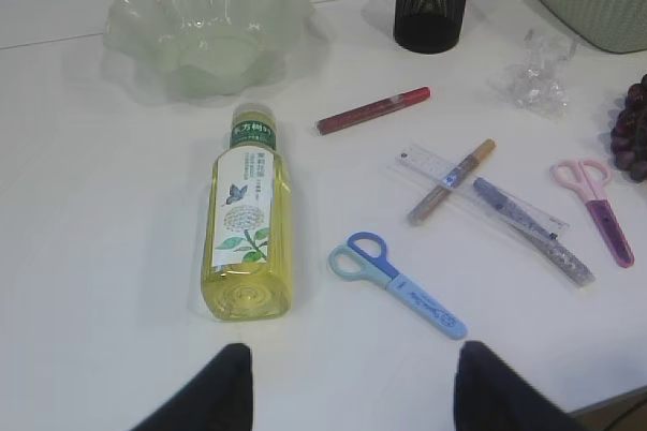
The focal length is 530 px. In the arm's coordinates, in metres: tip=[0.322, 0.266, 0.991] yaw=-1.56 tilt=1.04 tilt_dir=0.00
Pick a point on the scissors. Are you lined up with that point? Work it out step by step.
Scissors: at (378, 270)
Where the gripper would land if it went straight down: below the image
Offset right in the image ≈ 0.030 m
Offset up in the image ≈ 0.192 m
Image right, in the arm's axes = (cos(yaw), sin(yaw)) = (cos(-1.56), sin(-1.56)) = (0.011, -1.000)
Image up, in the arm's axes = (-sin(yaw), cos(yaw)) = (1.000, 0.011)
Move = offset right × image right + offset up × image up = 0.030 × (0.011, -1.000) + 0.192 × (1.000, 0.011) = (0.192, -0.028) m
Target = tip + move = (0.322, 0.266) + (0.192, -0.028) = (0.514, 0.238) m
Length of the move = √(0.192² + (-0.028)²) = 0.194 m
Lined up (within 0.02 m)? 0.194 ≥ 0.02, so no
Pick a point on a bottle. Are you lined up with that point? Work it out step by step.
Bottle: at (247, 273)
Where the gripper would land if it went straight down: below the image
Offset right in the image ≈ -0.062 m
Offset up in the image ≈ 0.149 m
Image right, in the arm's axes = (cos(yaw), sin(yaw)) = (cos(-1.56), sin(-1.56)) = (0.011, -1.000)
Image up, in the arm's axes = (-sin(yaw), cos(yaw)) = (1.000, 0.011)
Move = offset right × image right + offset up × image up = -0.062 × (0.011, -1.000) + 0.149 × (1.000, 0.011) = (0.148, 0.064) m
Target = tip + move = (0.322, 0.266) + (0.148, 0.064) = (0.470, 0.330) m
Length of the move = √(0.148² + 0.064²) = 0.161 m
Lined up (within 0.02 m)? 0.161 ≥ 0.02, so no
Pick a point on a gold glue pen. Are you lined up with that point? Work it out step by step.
Gold glue pen: at (458, 174)
Where the gripper would land if it went straight down: below the image
Offset right in the image ≈ 0.107 m
Offset up in the image ≈ 0.301 m
Image right, in the arm's axes = (cos(yaw), sin(yaw)) = (cos(-1.56), sin(-1.56)) = (0.011, -1.000)
Image up, in the arm's axes = (-sin(yaw), cos(yaw)) = (1.000, 0.011)
Move = offset right × image right + offset up × image up = 0.107 × (0.011, -1.000) + 0.301 × (1.000, 0.011) = (0.302, -0.104) m
Target = tip + move = (0.322, 0.266) + (0.302, -0.104) = (0.624, 0.162) m
Length of the move = √(0.302² + (-0.104)²) = 0.319 m
Lined up (within 0.02 m)? 0.319 ≥ 0.02, so no
